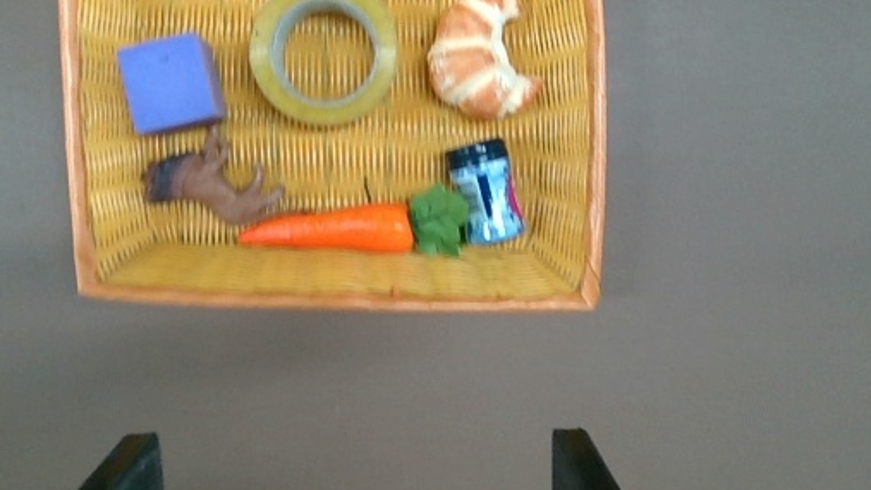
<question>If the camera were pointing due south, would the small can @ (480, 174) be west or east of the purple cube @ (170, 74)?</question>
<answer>West.</answer>
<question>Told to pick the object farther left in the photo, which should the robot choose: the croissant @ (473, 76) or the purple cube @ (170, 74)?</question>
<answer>The purple cube.</answer>
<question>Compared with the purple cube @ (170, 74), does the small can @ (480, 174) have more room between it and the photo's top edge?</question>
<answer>Yes.</answer>
